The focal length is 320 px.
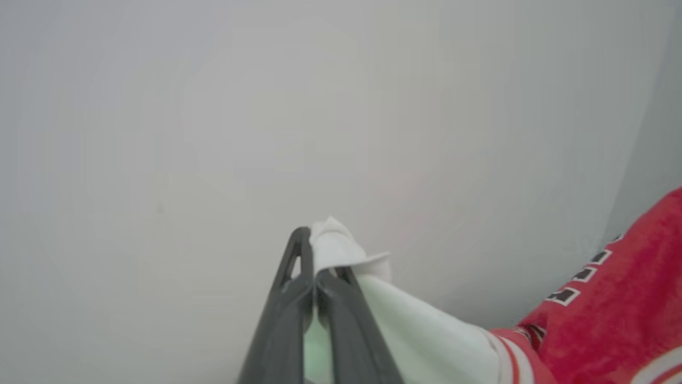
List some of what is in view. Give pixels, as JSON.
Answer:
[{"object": "garment", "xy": [643, 327]}]

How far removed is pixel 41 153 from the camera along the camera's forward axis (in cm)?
28.4

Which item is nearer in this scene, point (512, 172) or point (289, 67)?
point (289, 67)

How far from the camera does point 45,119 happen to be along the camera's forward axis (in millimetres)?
277

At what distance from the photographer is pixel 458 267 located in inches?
21.78

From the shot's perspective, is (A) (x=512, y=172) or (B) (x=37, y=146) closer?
(B) (x=37, y=146)

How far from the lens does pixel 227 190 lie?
0.353m

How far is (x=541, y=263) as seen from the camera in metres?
0.634

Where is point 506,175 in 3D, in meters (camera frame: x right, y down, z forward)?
(0.255, -0.026, 0.506)

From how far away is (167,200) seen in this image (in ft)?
1.089

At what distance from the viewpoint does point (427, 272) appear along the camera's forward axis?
0.530m

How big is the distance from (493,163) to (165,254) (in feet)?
1.534

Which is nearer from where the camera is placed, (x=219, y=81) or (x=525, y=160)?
(x=219, y=81)

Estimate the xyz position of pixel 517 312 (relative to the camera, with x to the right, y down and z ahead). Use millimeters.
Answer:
(365, 250, 679)

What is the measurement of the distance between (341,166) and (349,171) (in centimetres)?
1.3

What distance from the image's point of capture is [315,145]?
14.57 inches

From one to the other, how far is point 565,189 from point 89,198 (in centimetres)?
70.9

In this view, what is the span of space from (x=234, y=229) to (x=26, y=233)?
0.216m
